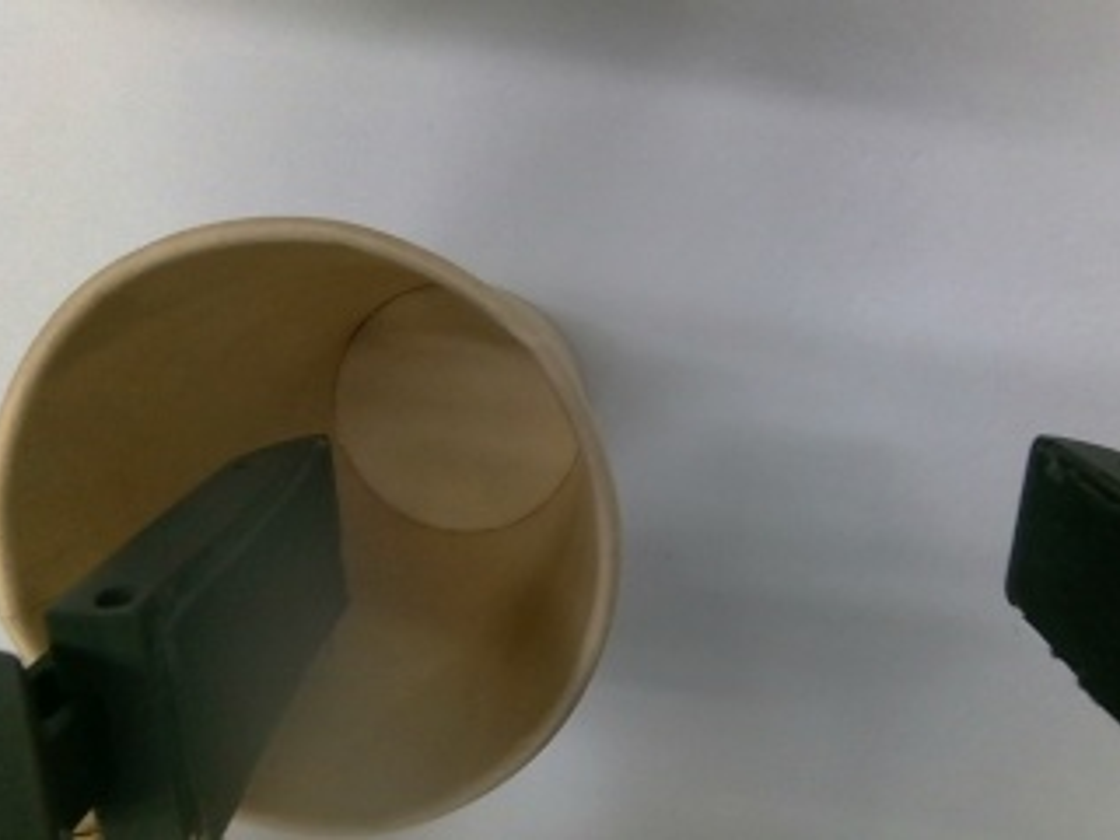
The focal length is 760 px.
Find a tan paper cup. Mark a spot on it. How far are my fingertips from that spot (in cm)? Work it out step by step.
Where the fingertips would meet: at (663, 478), depth ≈ 11.2 cm
Tan paper cup: at (267, 330), depth ≈ 10.5 cm
Ahead = object depth − fingertip depth = 10.5 − 11.2 = -0.7 cm
Right of the fingertips ≈ -5.5 cm
Down from the fingertips ≈ -2.1 cm
Total distance = √(ahead² + right² + down²) = √((-0.7)² + (-5.5)² + (-2.1)²) = 5.9 cm
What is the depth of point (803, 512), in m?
0.17
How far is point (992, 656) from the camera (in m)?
0.18
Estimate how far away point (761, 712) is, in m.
0.18
